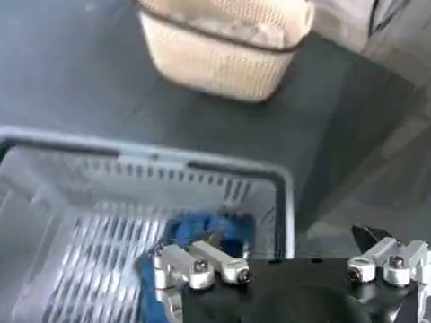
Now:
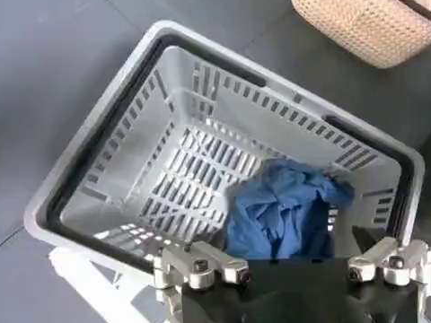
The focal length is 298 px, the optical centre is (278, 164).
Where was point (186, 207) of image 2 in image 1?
[92, 299]
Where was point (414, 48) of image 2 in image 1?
[273, 77]
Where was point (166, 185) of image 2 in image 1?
[65, 284]
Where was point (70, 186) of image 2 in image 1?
out of view
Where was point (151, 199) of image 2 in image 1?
[50, 306]
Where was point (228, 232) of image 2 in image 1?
[144, 307]
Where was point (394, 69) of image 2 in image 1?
[271, 98]
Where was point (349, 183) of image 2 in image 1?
[249, 213]
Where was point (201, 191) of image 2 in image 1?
[107, 276]
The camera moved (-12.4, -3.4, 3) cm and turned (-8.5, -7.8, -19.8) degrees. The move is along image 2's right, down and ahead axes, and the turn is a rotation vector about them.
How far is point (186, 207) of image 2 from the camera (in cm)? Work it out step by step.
Match in image 1: (92, 299)
Lens distortion: small
With the camera's turn undone = (92, 299) rotated by (8.5, 7.8, 19.8) degrees = (126, 186)
Shift in x = 126 - 186 = -60 px
Pixels from centre = 126 - 278 = -152 px
Depth = (focal length · move right - pixels from centre · move ahead) / shift = (298 · (-12.4) - (-152) · 3) / (-60) = (-3695.2 - (-456)) / (-60) = -3239.2 / (-60) = 54.0 cm
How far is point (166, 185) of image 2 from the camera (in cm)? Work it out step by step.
Match in image 1: (65, 284)
Lens distortion: small
With the camera's turn undone = (65, 284) rotated by (8.5, 7.8, 19.8) degrees = (108, 166)
Shift in x = 108 - 166 = -58 px
Pixels from centre = 108 - 278 = -170 px
Depth = (focal length · move right - pixels from centre · move ahead) / shift = (298 · (-12.4) - (-170) · 3) / (-58) = (-3695.2 - (-510)) / (-58) = -3185.2 / (-58) = 54.9 cm
